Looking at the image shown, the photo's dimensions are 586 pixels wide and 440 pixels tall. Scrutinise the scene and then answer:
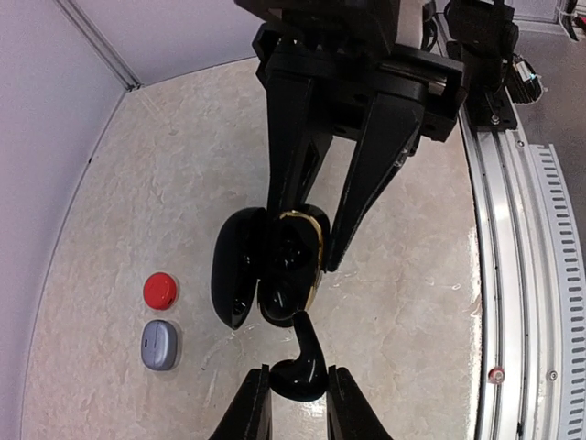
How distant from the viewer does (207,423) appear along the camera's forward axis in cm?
30.6

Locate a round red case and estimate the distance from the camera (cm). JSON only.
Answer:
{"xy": [160, 290], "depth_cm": 38.3}

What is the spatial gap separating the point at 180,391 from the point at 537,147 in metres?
0.537

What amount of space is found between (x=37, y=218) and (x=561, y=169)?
88.1 cm

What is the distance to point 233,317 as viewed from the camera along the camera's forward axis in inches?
4.88

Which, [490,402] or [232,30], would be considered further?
[232,30]

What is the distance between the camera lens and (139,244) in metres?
0.450

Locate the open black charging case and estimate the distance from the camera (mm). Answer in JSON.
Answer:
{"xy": [291, 266], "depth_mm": 129}

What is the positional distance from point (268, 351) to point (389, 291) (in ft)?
0.467

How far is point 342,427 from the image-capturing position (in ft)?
0.202

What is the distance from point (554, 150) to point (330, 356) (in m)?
0.377

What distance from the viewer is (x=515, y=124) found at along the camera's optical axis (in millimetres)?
343

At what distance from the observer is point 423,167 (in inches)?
14.53

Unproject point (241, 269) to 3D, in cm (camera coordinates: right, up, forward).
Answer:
(-2.1, -1.9, 12.4)

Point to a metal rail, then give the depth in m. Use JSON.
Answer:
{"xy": [513, 276], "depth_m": 0.281}

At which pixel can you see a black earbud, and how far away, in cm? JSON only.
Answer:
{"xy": [309, 338], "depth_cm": 10.1}

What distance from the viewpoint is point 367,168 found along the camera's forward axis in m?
0.124

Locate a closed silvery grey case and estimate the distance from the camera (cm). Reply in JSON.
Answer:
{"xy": [160, 345], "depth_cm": 33.8}

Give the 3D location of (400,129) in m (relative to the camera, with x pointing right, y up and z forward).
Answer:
(0.041, 0.035, 0.117)

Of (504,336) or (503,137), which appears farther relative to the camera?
(503,137)

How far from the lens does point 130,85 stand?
73.5cm

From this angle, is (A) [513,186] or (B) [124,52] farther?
(B) [124,52]
